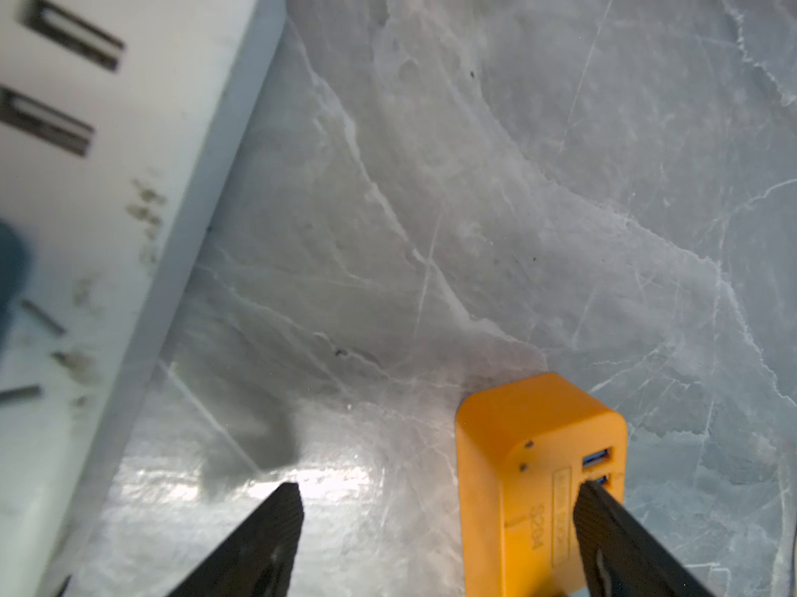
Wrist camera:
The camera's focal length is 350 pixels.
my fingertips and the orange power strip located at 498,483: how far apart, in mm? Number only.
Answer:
17
